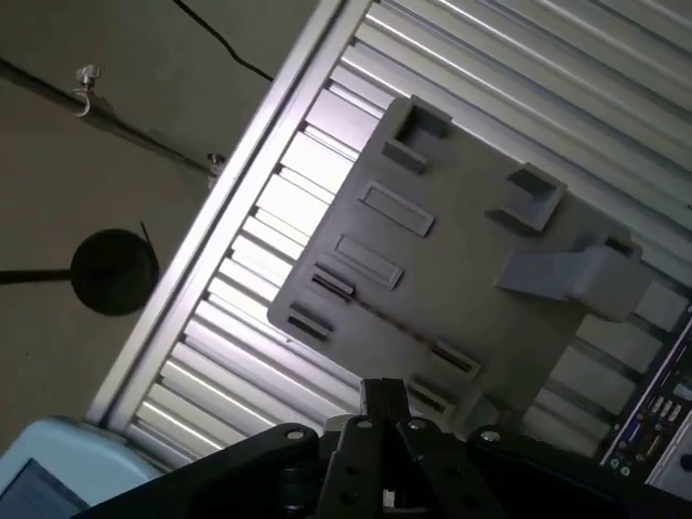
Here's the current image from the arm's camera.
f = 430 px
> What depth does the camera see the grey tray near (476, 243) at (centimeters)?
33 cm
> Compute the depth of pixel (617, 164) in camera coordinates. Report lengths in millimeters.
335 mm
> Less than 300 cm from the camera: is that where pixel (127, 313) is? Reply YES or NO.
YES
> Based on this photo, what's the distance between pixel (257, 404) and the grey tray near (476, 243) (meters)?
0.22 m
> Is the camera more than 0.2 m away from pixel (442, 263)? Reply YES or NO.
YES
